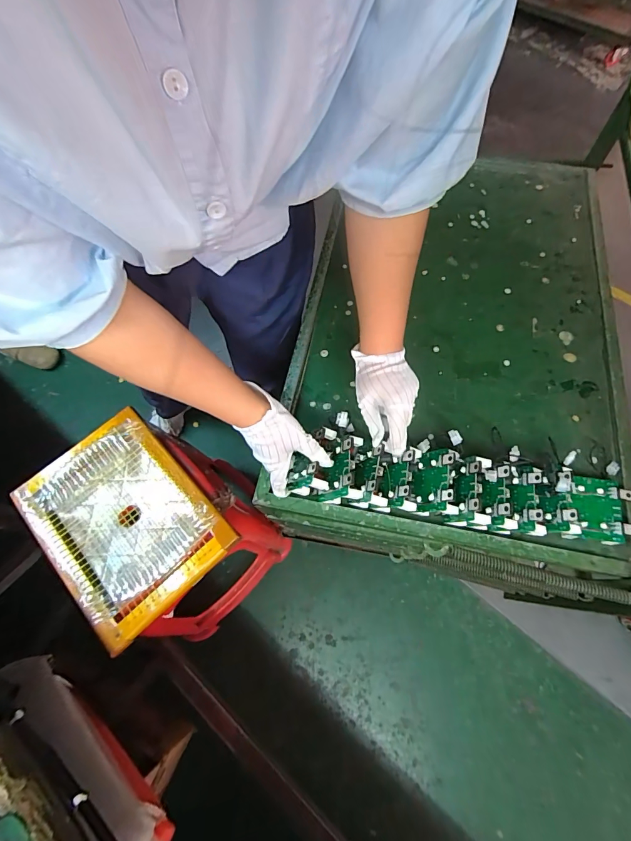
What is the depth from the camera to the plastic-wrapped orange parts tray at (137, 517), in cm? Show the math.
Opposite edges: (63, 453), (177, 605)
Real span across the line of sight ~ 33.5 cm
Span in the image = sqrt((177 - 63)**2 + (605 - 453)**2) = 190 px
Focal length ~ 380 px
Distance from the camera = focal length * real span / span in the image = 380 * 33.5 / 190 = 67.0 cm
